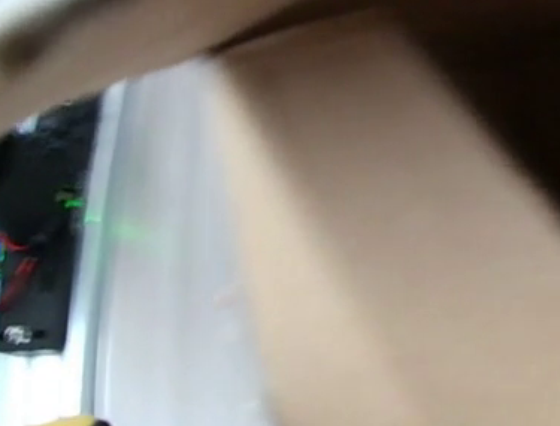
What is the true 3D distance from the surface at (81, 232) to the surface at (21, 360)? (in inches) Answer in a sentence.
The surface at (21, 360) lies at a distance from the surface at (81, 232) of about 3.6 inches.
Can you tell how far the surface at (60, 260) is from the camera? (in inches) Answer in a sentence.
The picture puts the surface at (60, 260) at a depth of 14.7 inches.
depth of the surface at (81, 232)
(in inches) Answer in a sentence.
The estimated depth of the surface at (81, 232) from the camera is 15.0 inches.
